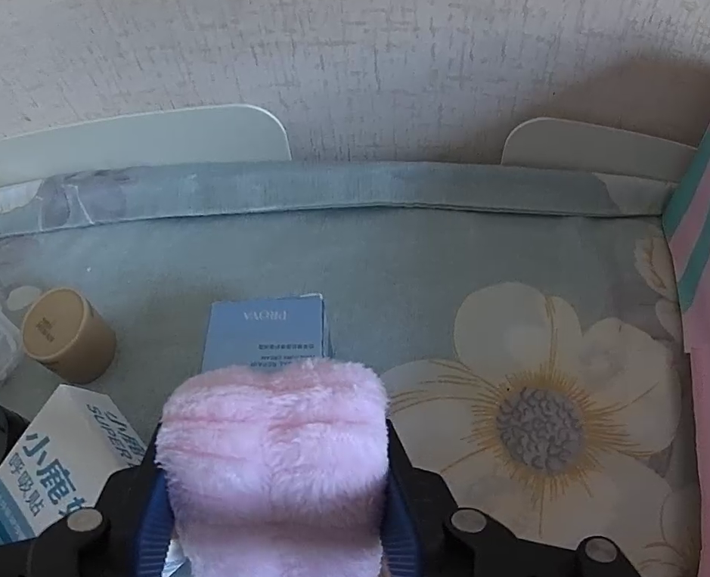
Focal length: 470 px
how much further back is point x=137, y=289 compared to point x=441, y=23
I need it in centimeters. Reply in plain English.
How much farther point x=137, y=289 is than point x=441, y=23 from the camera: 3.4 cm.
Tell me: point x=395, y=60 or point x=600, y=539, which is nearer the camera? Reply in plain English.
In the depth comparison of point x=395, y=60 and point x=600, y=539, the closer one is point x=600, y=539.
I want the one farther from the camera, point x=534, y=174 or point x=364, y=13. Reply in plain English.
Of point x=534, y=174 and point x=364, y=13, the camera is farther from point x=534, y=174.
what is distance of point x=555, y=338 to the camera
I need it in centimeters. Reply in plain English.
Point x=555, y=338 is at a depth of 17.5 cm.
